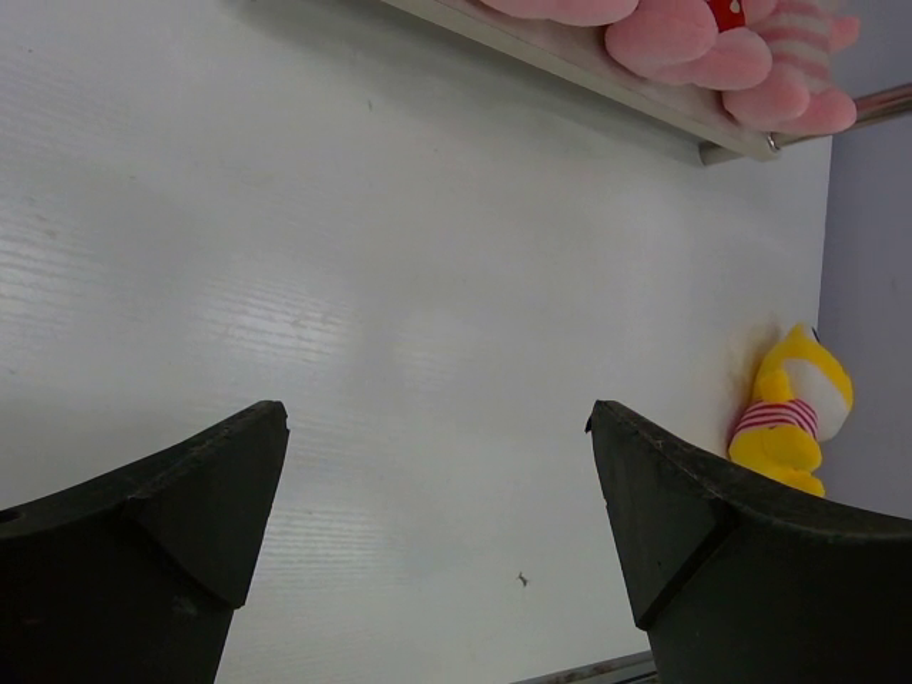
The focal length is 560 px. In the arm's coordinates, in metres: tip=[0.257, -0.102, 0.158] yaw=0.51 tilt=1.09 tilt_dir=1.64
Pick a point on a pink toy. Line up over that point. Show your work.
Pink toy: at (795, 100)
Spot straight below the gripper: (247, 396)
Offset right in the picture ≈ 0.330 m
Offset up in the picture ≈ 0.198 m
Picture right, in the arm's axes = (cos(yaw), sin(yaw)) = (cos(0.51), sin(0.51)) = (0.873, 0.488)
Picture up, in the arm's axes = (-sin(yaw), cos(yaw)) = (-0.488, 0.873)
Move = offset right · picture right + offset up · picture up = 0.330 · (0.873, 0.488) + 0.198 · (-0.488, 0.873) = (0.191, 0.334) m
Target = tip + move = (0.257, -0.102) + (0.191, 0.334) = (0.448, 0.232) m
Length of the move = √(0.191² + 0.334²) = 0.385 m
Lined up already (within 0.02 m)? 0.385 ≥ 0.02, so no
